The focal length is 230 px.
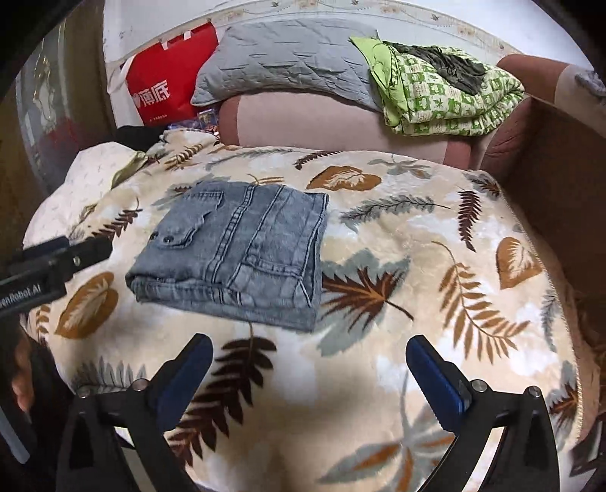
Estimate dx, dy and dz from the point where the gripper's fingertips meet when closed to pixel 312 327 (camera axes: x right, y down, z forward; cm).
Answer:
(0.4, 2.3, 9.3)

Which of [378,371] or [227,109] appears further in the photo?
[227,109]

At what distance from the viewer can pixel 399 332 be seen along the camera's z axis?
219 mm

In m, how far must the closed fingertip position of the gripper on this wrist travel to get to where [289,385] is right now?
0.092

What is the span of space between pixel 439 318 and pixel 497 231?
28.3cm

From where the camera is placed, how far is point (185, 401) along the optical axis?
0.074 metres

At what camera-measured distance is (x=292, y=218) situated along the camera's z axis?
0.932 ft

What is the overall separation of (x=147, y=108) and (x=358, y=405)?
0.969 meters

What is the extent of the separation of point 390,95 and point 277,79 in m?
0.311

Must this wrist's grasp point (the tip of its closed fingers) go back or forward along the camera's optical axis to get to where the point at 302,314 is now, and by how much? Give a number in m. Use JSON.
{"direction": "forward", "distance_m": 0.091}

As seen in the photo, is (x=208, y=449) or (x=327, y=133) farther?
(x=327, y=133)

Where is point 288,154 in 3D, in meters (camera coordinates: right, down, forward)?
(-0.047, -0.277, 0.530)

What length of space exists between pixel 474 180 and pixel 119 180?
981 mm

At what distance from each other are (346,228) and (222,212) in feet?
0.543

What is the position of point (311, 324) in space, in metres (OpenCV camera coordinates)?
(0.004, 0.056, 0.220)

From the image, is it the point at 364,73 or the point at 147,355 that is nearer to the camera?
the point at 147,355

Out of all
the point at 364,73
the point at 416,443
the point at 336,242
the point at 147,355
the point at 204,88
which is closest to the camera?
the point at 416,443

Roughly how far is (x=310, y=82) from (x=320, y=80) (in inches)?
1.16

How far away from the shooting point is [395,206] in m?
0.373

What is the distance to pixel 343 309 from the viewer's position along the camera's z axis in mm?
240

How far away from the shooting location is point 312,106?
53.7cm

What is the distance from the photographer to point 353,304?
0.245 m

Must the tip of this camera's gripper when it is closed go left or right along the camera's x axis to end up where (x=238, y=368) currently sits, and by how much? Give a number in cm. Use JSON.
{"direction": "left", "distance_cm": 6.5}

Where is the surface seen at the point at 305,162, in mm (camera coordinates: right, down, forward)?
(-3, -237, 494)

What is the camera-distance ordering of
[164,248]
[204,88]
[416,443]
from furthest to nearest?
[204,88]
[164,248]
[416,443]

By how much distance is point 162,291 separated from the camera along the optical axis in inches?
8.60

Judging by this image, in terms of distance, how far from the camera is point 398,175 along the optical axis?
46.3cm
